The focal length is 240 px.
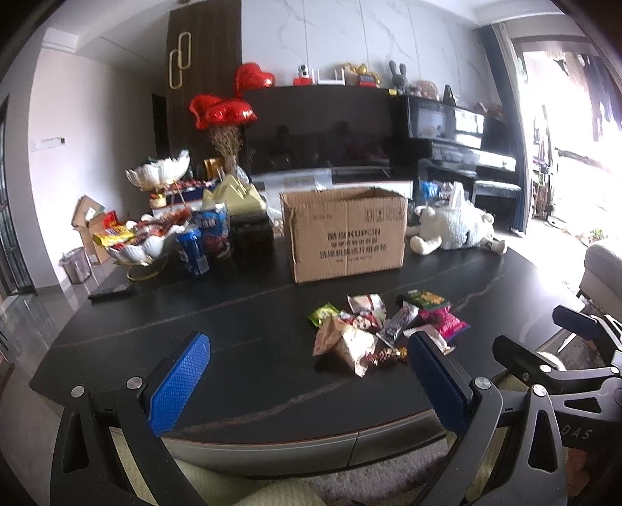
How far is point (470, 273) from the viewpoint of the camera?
17.60 inches

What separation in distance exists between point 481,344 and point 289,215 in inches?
14.85

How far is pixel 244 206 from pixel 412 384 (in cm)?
59.2

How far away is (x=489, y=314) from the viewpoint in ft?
1.077

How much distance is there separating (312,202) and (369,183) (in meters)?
1.189

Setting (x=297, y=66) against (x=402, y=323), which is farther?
(x=297, y=66)

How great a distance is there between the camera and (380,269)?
0.479 metres

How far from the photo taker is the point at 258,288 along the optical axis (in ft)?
1.508

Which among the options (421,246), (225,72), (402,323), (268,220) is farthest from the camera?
(225,72)

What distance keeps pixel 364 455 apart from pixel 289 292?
314 mm

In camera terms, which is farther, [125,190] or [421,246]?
[125,190]

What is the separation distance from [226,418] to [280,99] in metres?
1.875

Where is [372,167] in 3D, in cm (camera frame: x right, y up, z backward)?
(53.7, 80.5, -182.2)

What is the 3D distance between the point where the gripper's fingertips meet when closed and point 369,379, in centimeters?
18.7

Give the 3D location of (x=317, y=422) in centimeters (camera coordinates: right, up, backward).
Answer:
(1.0, -17.2, -21.9)

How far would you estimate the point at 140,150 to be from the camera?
2.505 metres

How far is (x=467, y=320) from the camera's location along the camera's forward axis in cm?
32.6

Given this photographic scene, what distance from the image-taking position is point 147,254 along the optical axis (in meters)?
0.459

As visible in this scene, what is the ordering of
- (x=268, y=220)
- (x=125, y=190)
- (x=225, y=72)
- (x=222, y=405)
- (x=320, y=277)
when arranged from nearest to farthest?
(x=222, y=405)
(x=320, y=277)
(x=268, y=220)
(x=225, y=72)
(x=125, y=190)

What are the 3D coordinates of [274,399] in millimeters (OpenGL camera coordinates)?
(-39, -158, -248)

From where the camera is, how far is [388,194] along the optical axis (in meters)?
0.497

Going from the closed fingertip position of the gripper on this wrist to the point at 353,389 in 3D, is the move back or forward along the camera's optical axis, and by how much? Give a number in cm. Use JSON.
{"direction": "forward", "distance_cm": 12.3}

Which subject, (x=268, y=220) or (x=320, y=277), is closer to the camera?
(x=320, y=277)

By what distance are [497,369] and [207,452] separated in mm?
390

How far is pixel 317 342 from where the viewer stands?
301 mm

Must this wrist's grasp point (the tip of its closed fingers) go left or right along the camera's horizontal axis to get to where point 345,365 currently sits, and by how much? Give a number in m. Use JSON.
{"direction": "right", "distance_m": 0.049}

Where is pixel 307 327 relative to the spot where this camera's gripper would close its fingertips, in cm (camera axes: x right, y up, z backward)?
(-0.1, -6.1, -22.8)
